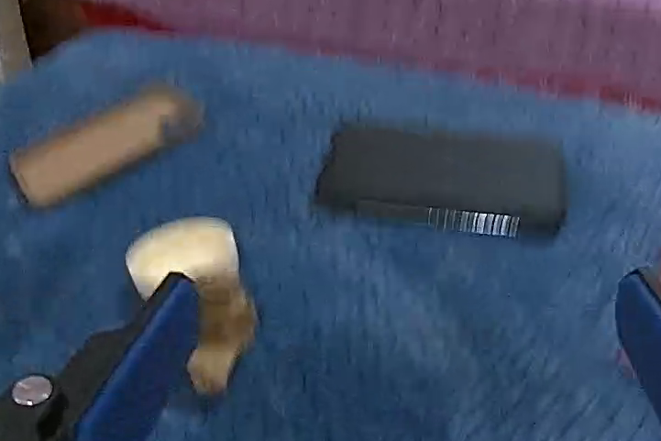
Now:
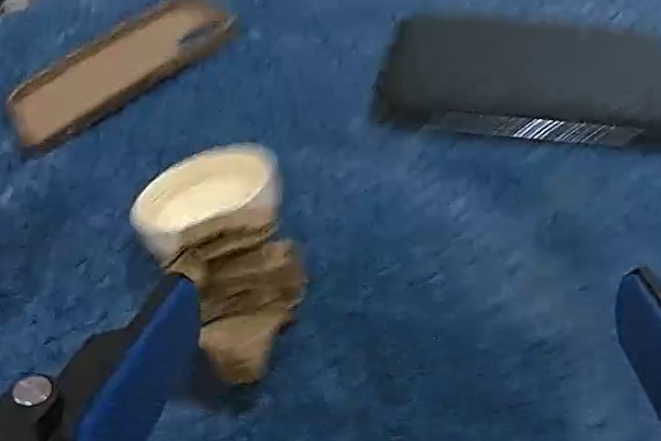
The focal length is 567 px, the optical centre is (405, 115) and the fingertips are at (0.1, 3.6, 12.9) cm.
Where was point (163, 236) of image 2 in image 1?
[149, 280]
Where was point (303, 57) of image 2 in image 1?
[260, 151]
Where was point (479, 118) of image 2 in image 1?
[396, 207]
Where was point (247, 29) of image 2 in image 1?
[214, 123]
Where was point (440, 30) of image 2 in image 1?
[370, 136]
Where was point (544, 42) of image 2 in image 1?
[453, 148]
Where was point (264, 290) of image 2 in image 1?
[227, 326]
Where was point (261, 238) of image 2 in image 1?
[229, 285]
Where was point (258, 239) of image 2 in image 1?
[226, 285]
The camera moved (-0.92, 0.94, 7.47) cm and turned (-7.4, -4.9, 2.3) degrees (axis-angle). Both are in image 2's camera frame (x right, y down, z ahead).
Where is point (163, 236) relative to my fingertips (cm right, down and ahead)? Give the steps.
Same point in image 1: (149, 280)
Lens distortion: too large to triangulate
Estimated depth ≈ 18.6 cm
Right of the camera ≈ -8.6 cm
Down from the camera ≈ 4.3 cm
Offset = (right, down, depth) − fingertips = (-8.6, 4.3, 18.6) − (0.1, 3.6, 12.9) = (-8.7, 0.7, 5.7) cm
Would closing now pinch that exact spot? no
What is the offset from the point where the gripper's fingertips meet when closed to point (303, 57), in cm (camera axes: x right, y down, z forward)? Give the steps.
Same point in image 1: (260, 151)
Lens distortion: too large to triangulate
Estimated depth ≈ 31.4 cm
Right of the camera = (x − centre x) × depth / focal length = (303 − 405) × 31.4 / 567 = -5.6 cm
Down from the camera = (y − centre y) × depth / focal length = (57 − 115) × 31.4 / 567 = -3.2 cm
Offset = (right, down, depth) − fingertips = (-5.6, -3.2, 31.4) − (0.1, 3.6, 12.9) = (-5.7, -6.8, 18.5) cm
Would closing now pinch that exact spot? no
